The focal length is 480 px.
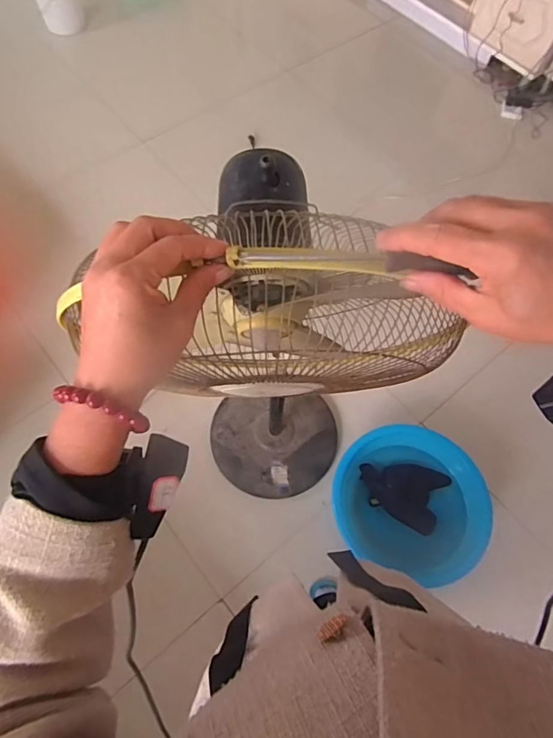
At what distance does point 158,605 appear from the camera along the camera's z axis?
131.9 centimetres

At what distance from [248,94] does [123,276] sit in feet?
7.206

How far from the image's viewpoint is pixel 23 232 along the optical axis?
5.971 feet

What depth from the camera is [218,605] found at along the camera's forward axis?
133.4 centimetres

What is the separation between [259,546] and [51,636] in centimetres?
118.3

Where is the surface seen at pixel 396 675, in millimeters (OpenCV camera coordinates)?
(58, 148, 232)

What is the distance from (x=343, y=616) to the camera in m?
0.282

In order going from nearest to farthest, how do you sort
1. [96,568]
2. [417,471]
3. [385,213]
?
[96,568] < [417,471] < [385,213]

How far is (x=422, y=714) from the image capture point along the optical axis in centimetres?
21.9

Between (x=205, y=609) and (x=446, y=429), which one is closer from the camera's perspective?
(x=205, y=609)

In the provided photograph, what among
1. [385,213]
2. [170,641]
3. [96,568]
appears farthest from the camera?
[385,213]

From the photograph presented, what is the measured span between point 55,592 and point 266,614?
31.1 cm

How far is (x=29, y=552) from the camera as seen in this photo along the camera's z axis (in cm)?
28.1

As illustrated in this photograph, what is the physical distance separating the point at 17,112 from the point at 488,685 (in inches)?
104.56

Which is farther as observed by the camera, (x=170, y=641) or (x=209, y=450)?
(x=209, y=450)

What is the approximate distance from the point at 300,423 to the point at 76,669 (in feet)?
4.062

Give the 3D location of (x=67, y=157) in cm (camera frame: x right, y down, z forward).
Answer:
(-86.5, -87.7, 199.2)

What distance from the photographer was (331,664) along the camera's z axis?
0.859ft

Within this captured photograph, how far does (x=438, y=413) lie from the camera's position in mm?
1613

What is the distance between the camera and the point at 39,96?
225.3 centimetres

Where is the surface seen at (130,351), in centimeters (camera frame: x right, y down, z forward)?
(-8.6, -1.0, 28.3)

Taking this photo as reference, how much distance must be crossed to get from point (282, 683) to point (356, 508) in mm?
1222

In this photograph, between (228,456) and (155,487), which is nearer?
(155,487)
